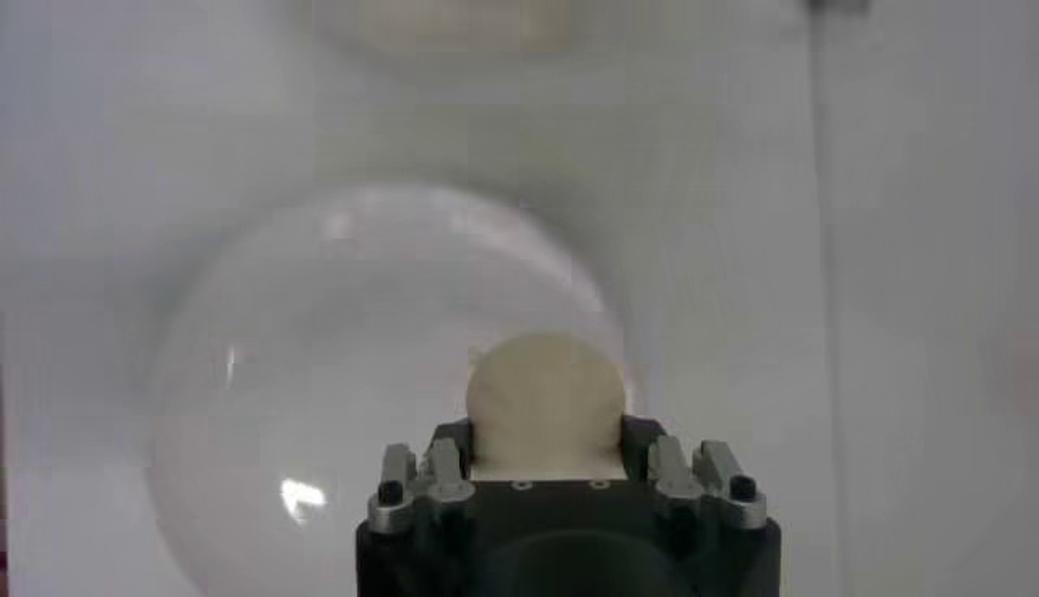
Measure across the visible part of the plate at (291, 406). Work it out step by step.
Real size: about 30.5 cm
Opposite edges: (163, 533), (524, 216)
Size in pixels = sqrt((524 - 163)^2 + (533 - 216)^2) = 480 px
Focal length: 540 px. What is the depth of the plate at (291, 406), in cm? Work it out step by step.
Distance from the camera = focal length * real size / size in pixels = 540 * 30.5 / 480 = 34.3 cm
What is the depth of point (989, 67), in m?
0.49
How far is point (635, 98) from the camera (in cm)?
41.6
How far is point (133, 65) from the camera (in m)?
0.34
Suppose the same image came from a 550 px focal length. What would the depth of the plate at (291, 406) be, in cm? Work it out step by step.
Distance from the camera = focal length * real size / size in pixels = 550 * 30.5 / 480 = 34.9 cm
